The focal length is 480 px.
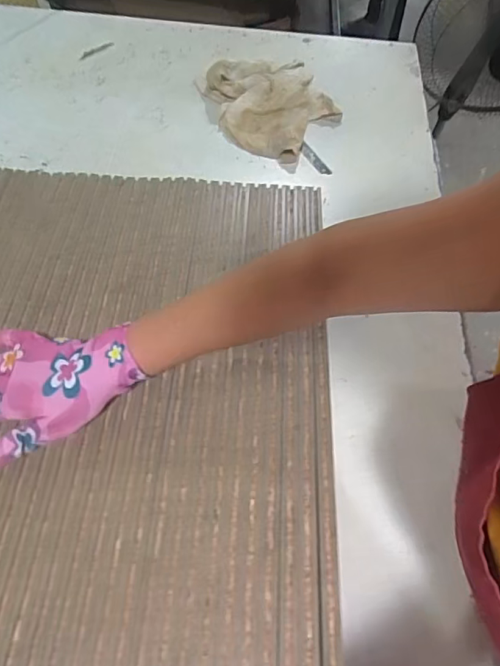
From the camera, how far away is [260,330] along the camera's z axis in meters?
0.422

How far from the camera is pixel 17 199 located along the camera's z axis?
0.588 m

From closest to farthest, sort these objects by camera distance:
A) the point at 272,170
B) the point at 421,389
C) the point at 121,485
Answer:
the point at 121,485 < the point at 421,389 < the point at 272,170

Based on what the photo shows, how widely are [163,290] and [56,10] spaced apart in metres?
0.790

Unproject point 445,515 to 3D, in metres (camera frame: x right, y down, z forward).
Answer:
(0.197, 0.181, 0.488)

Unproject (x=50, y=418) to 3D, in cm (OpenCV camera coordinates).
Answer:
(-16.7, 6.9, 41.6)

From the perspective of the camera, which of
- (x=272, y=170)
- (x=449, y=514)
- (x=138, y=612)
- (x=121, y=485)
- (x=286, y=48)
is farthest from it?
(x=286, y=48)

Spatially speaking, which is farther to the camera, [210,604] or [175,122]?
[175,122]

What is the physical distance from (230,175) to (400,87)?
15.24 inches

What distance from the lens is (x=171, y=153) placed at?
747 mm

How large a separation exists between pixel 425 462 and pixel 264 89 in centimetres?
60.5

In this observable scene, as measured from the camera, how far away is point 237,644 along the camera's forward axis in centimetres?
37.8

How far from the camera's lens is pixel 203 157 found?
29.40 inches

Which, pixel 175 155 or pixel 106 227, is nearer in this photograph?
pixel 106 227

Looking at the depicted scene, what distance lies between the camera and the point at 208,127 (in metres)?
0.780

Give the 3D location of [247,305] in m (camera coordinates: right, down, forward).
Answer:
(-0.001, -0.026, 0.409)

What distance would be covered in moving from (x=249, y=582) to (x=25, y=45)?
38.86 inches

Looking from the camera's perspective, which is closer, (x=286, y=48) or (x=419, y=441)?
(x=419, y=441)

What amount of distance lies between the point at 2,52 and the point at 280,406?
860mm

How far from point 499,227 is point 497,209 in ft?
0.036

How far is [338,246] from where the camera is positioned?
0.379 meters

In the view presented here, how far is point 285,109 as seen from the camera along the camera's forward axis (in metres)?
0.761

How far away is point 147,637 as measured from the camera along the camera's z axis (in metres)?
0.378
